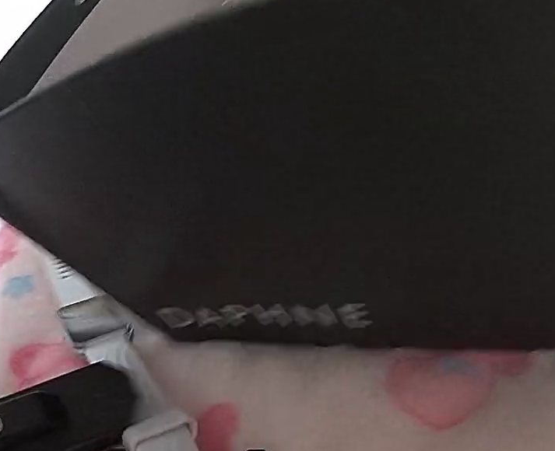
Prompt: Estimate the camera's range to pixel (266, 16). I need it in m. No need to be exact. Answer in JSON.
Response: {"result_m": 0.06}

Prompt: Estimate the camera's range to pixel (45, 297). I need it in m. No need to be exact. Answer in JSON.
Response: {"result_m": 0.21}

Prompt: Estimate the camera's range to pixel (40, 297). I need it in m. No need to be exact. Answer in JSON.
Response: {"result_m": 0.21}

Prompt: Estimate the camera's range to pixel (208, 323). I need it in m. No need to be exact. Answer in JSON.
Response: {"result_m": 0.14}

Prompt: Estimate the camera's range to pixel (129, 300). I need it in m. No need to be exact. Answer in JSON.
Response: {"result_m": 0.14}

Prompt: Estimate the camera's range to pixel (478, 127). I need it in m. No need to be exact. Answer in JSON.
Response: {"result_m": 0.07}

